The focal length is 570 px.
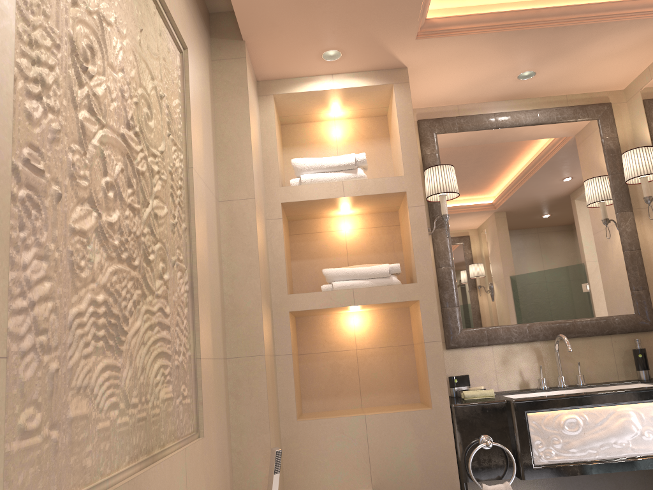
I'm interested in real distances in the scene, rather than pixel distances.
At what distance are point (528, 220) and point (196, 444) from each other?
2.26 meters

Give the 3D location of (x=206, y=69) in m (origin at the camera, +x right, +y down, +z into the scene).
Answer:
(-0.49, -0.72, 2.34)

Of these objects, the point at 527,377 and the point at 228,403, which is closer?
the point at 228,403

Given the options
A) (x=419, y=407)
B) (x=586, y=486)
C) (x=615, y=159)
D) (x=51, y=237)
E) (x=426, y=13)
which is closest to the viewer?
(x=51, y=237)

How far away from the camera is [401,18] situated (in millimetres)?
2420

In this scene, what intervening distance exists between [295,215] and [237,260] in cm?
75

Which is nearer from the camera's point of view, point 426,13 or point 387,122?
point 426,13

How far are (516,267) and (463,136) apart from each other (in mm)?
806

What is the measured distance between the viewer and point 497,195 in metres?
3.20

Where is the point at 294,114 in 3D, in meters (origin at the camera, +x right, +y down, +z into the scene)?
(-0.18, -0.71, 3.08)

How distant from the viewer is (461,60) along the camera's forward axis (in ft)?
9.24

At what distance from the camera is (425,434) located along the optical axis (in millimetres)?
2495

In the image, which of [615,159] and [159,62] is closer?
[159,62]

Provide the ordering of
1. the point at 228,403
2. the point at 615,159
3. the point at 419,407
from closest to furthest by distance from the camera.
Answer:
the point at 228,403, the point at 419,407, the point at 615,159

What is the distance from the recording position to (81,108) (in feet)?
3.72

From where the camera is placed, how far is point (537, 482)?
2.83 metres

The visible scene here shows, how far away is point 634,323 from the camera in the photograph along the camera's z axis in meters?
3.02

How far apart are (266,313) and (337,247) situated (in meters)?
0.78

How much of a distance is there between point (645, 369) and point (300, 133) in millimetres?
2205

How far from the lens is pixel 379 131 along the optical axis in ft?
10.4

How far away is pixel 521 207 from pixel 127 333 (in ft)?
8.19

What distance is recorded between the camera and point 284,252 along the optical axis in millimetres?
2670

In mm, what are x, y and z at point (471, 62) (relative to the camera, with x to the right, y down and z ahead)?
(730, -919, 2845)
